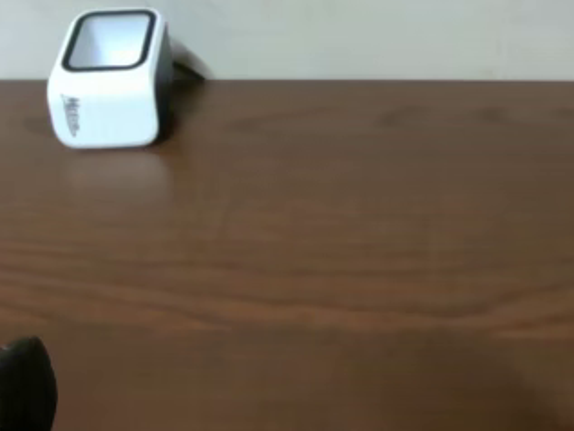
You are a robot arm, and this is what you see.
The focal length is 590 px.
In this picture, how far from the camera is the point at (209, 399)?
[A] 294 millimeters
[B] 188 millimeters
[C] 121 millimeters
A
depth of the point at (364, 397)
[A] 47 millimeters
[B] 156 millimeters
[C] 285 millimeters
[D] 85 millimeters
C
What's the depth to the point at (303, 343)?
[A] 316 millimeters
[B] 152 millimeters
A
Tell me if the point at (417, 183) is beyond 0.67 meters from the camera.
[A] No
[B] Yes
A
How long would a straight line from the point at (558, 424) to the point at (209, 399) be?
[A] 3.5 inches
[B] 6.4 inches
B
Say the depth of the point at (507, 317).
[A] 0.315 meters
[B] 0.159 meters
A
